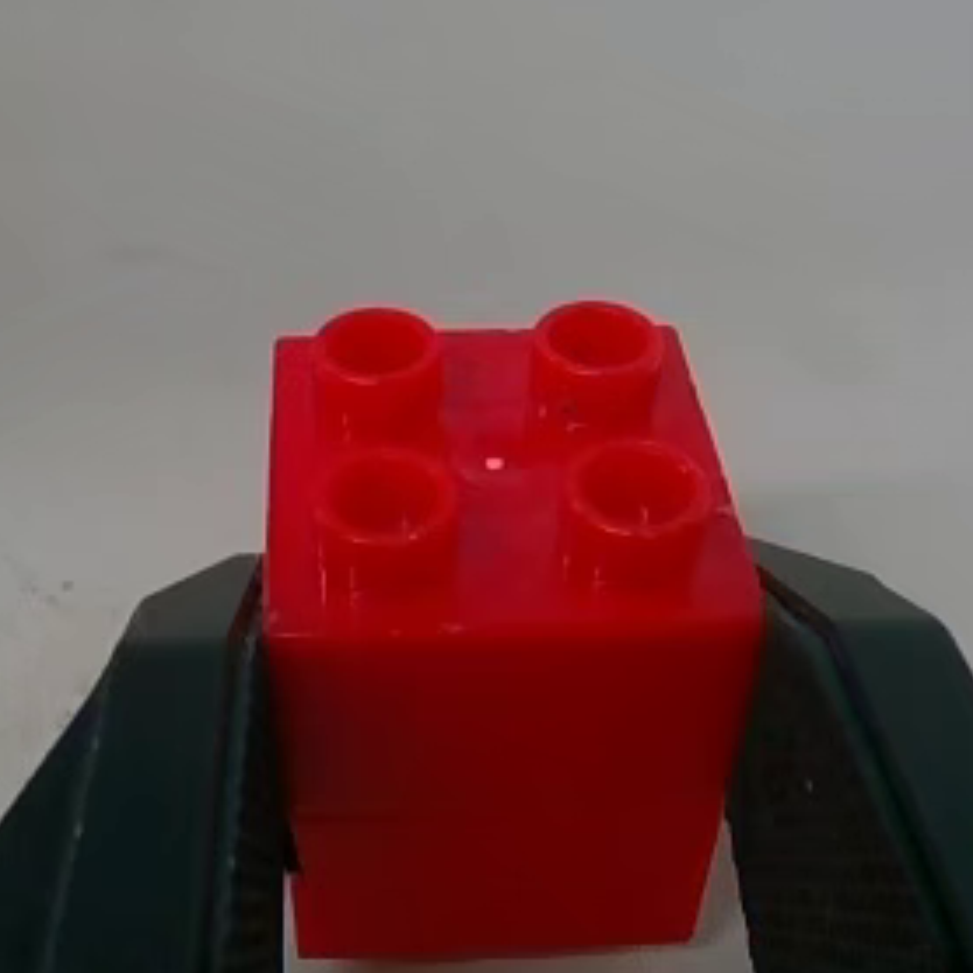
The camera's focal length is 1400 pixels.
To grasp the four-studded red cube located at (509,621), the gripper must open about 3 cm.
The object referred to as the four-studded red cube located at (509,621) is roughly 4 cm long.
